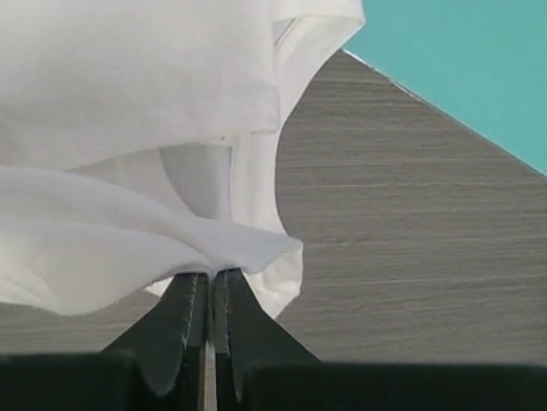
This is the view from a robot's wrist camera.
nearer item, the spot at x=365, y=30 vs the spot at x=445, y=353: The spot at x=365, y=30
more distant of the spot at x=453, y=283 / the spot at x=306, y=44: The spot at x=453, y=283
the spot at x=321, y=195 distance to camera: 35.3 centimetres
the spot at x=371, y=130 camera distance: 34.8 centimetres
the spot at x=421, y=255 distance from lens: 38.8 centimetres
